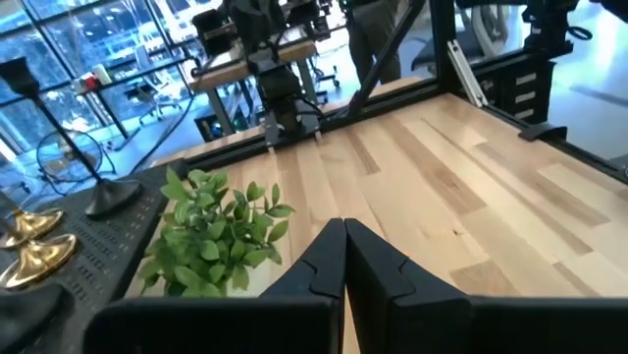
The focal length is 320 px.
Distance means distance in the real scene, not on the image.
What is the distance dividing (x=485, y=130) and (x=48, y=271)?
0.637 meters

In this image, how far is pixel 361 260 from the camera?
0.077m

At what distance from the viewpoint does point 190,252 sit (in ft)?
0.961

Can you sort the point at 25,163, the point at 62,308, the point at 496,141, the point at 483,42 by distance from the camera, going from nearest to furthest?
the point at 62,308
the point at 496,141
the point at 483,42
the point at 25,163

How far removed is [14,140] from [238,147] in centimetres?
500.3

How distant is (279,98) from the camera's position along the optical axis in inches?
27.67

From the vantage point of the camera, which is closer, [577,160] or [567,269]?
[567,269]

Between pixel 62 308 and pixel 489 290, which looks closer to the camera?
pixel 62 308

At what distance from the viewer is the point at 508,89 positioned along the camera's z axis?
0.746m

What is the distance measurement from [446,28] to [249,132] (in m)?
0.544

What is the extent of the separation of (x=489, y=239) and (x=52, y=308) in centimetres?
42.5

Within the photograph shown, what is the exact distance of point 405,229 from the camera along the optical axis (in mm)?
415

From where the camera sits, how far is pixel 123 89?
13.748 ft

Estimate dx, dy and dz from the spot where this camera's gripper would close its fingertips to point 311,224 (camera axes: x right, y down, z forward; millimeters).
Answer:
(-17, 48, 372)

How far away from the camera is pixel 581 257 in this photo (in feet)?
1.028

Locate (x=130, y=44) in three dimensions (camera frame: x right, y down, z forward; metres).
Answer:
(-2.347, -1.701, 3.961)

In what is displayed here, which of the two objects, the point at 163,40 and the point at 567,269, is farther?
the point at 163,40

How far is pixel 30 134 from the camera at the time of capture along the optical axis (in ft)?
13.457

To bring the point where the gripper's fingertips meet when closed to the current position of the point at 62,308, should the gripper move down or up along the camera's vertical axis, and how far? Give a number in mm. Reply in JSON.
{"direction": "down", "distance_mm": 84}

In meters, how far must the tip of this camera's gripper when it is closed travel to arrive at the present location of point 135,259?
0.256

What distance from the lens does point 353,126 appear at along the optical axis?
28.80 inches

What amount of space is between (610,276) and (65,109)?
5309mm

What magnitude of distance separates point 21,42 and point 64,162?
65.98 inches

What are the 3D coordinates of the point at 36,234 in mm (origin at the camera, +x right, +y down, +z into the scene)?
(-333, 65, 374)

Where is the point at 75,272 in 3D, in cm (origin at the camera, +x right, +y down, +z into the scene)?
(-22.2, 8.5, 29.0)

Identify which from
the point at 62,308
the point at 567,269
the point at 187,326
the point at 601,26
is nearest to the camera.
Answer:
the point at 187,326

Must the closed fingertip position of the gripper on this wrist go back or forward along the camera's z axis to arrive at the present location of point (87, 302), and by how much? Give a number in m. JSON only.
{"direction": "forward", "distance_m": 0.139}
